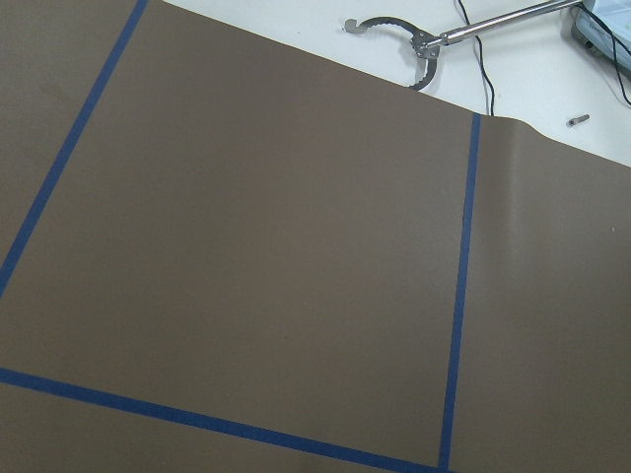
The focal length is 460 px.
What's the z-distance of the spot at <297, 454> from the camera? ~38.0 cm
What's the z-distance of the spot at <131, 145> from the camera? ~43.4 cm
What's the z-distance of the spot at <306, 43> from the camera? ~65.7 cm
